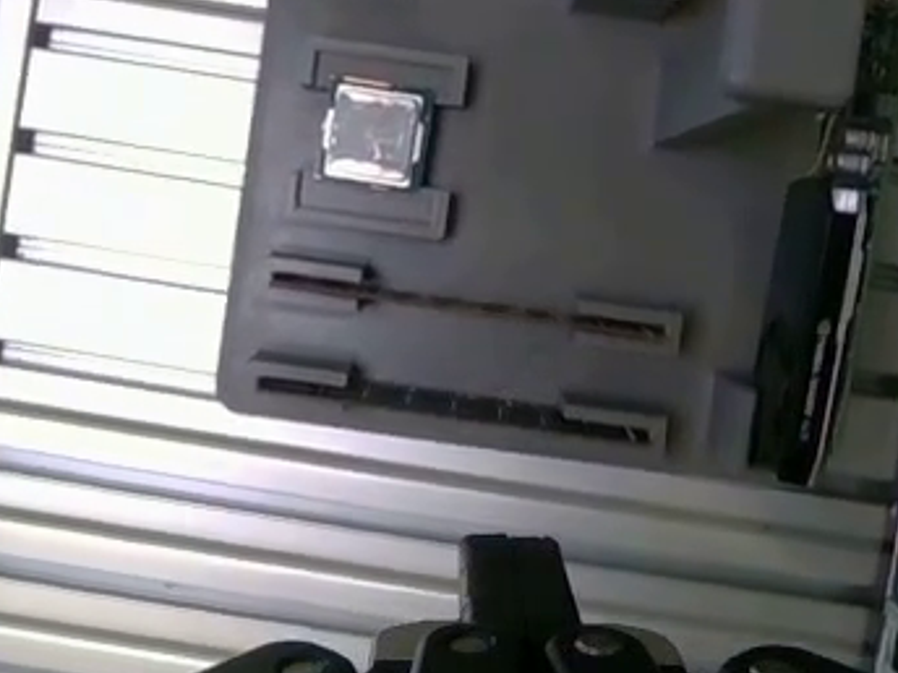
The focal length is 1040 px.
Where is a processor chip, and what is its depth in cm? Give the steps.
Position in the image: (374, 134)
Endpoints: (325, 126), (426, 144)
Size in pixels = sqrt((426 - 325)**2 + (144 - 126)**2) = 103 px
Real size ~ 3.5 cm
Depth = focal length * real size / size in pixels = 1040 * 3.5 / 103 = 35.3 cm
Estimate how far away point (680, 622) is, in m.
0.377
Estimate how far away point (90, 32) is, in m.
0.378
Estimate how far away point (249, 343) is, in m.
0.370
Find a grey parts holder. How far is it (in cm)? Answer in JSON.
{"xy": [554, 293], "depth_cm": 37.0}
